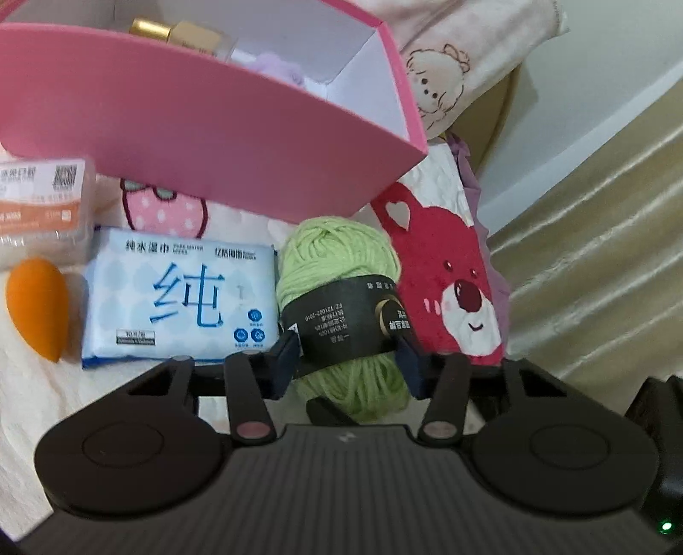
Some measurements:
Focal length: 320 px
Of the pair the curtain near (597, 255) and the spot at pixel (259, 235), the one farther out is the curtain near (597, 255).
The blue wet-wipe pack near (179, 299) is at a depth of 15.1 centimetres.
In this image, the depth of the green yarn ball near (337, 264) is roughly 16.3 centimetres.
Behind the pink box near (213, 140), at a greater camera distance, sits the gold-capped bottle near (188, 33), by 4.9 centimetres.
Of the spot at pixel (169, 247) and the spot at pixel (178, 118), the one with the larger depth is the spot at pixel (169, 247).
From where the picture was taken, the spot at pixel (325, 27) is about 24.8 centimetres away.
